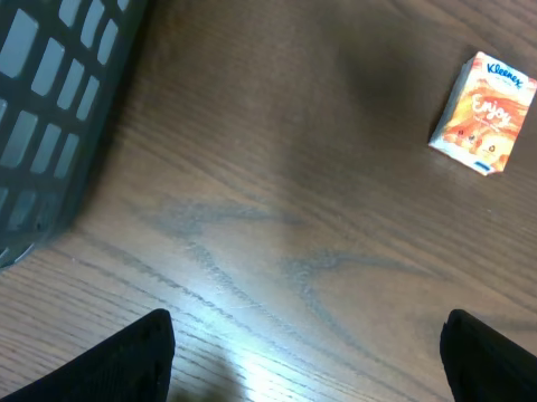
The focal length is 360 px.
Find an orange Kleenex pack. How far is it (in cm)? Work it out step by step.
Position in the image: (486, 114)
Edge pixels: (462, 163), (506, 64)
Size in the image = sqrt((506 - 462)^2 + (163 - 64)^2) = 108 px
Actual size ≈ 7.5 cm
Depth = focal length * actual size / size in the image = 360 * 7.5 / 108 = 25.0 cm
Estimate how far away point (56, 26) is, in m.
0.165
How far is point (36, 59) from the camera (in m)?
0.158
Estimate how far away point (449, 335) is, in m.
0.091
